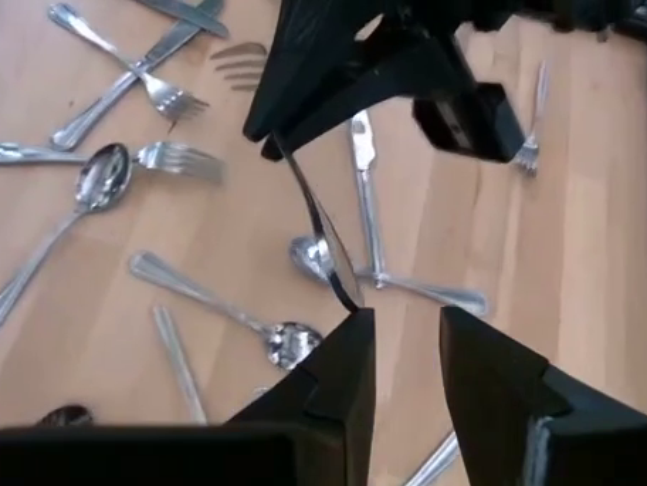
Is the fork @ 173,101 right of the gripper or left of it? Going by the photo, left.
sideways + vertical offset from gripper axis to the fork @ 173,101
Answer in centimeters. You'd move 18.3cm left and 3.7cm up.
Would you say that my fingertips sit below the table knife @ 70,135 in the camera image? Yes.
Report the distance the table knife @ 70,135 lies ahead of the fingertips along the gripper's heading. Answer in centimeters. About 30.2cm along the axis.
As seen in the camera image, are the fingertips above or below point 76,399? The fingertips appear above point 76,399 in the camera image.
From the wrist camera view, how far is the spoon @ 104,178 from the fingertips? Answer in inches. Around 13.7in to the spoon @ 104,178.
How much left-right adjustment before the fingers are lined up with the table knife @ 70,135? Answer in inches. Looks like 10.2in left.
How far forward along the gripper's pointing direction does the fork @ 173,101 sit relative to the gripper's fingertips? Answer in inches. Around 13.5in forward.
